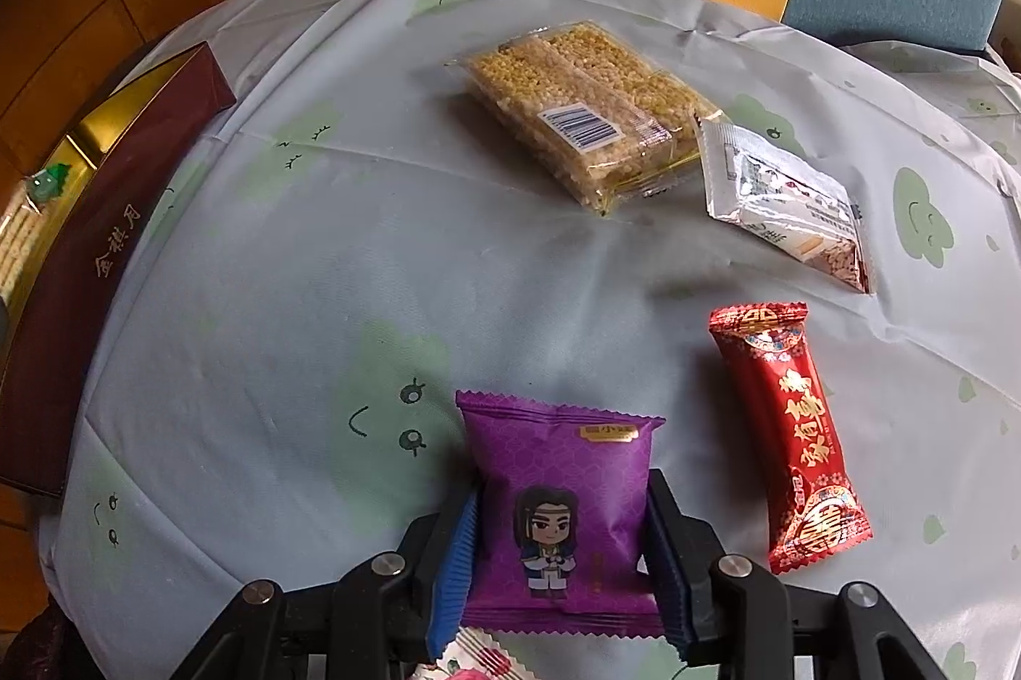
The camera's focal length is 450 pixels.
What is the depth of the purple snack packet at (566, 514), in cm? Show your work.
True span ≈ 4.0 cm
Edges: (478, 514), (645, 514)
Apparent span = 645 - 478 = 167 px
Depth = focal length · true span / apparent span = 450 · 4.0 / 167 = 10.8 cm
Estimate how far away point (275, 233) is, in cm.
15.1
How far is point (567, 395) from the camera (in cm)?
13.2
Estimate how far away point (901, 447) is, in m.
0.125
